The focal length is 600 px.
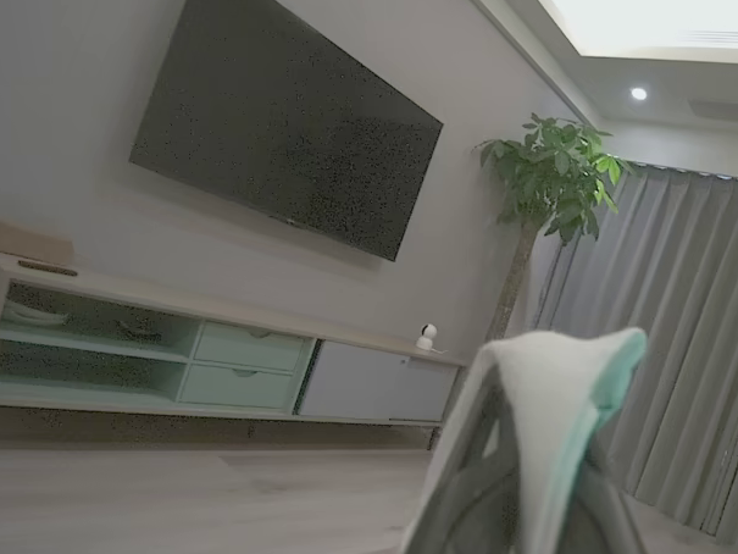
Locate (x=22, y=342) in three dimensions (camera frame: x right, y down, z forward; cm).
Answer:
(-95.5, 19.3, 195.7)

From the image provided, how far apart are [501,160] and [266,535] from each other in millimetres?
2299

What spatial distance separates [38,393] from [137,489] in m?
0.38

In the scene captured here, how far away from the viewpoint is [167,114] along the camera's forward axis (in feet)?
7.21

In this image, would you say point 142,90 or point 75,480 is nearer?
point 75,480

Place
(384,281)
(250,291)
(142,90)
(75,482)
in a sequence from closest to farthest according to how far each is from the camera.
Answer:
(75,482) → (142,90) → (250,291) → (384,281)

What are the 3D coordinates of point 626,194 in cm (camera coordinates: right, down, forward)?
(161.9, -54.3, 364.8)

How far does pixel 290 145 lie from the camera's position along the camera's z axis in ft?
8.16

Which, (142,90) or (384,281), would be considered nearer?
(142,90)

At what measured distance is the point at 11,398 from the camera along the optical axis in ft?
6.03

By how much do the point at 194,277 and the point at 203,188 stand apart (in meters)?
0.34

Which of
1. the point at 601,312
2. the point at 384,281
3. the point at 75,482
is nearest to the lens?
the point at 75,482

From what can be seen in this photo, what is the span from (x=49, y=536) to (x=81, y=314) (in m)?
0.72

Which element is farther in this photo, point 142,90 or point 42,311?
point 142,90

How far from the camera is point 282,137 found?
96.89 inches

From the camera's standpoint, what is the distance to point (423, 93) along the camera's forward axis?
9.627ft

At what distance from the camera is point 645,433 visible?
3.21m

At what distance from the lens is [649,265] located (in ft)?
11.26

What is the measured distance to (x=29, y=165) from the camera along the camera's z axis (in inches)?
81.10

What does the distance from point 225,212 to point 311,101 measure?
1.768ft

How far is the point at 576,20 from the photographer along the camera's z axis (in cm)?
318.4

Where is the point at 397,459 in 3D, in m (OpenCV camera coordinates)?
(0.121, 0.826, 2.728)

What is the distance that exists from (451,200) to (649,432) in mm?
1757
